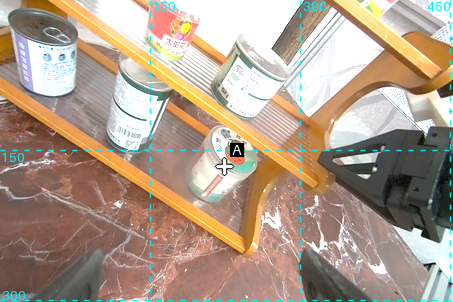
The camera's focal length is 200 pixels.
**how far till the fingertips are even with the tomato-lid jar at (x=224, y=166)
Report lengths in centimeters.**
about 17 cm

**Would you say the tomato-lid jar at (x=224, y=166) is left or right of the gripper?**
right

